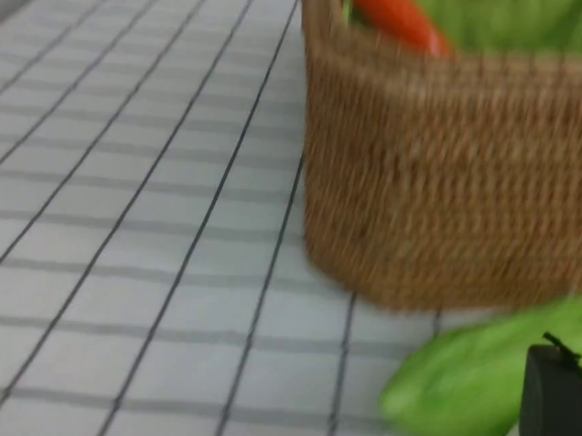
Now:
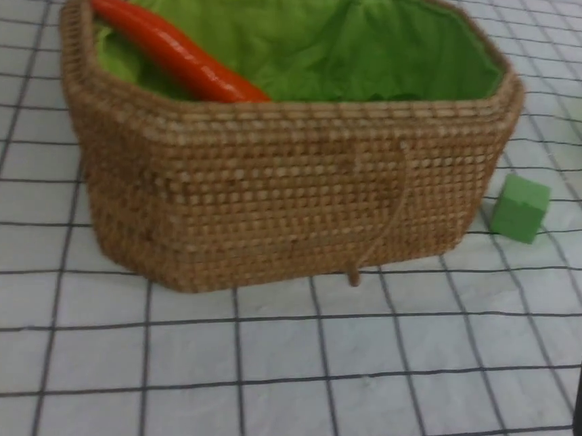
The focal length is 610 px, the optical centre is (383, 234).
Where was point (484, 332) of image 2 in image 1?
out of view
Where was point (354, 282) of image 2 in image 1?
hidden
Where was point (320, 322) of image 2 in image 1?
hidden
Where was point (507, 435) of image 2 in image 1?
out of view
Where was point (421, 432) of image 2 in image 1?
out of view
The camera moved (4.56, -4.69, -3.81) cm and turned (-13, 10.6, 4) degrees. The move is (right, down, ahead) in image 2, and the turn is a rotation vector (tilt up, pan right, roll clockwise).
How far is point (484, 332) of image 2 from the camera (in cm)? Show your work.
Same point in image 1: out of view, so can't triangulate
Depth ≈ 38.9 cm
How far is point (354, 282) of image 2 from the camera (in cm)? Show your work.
Same point in image 1: hidden, so can't triangulate
Depth ≈ 39.0 cm
